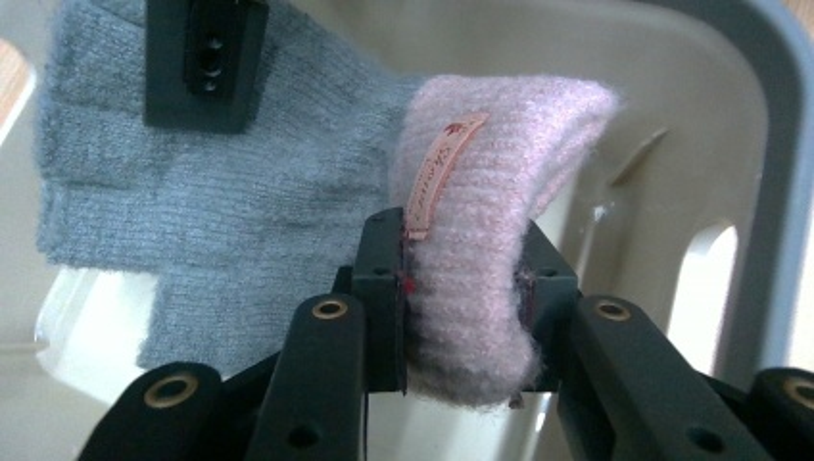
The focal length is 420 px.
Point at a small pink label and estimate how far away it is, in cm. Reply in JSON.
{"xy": [436, 173], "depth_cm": 9.4}
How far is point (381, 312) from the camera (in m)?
0.075
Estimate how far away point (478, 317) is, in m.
0.079
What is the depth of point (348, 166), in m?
0.128
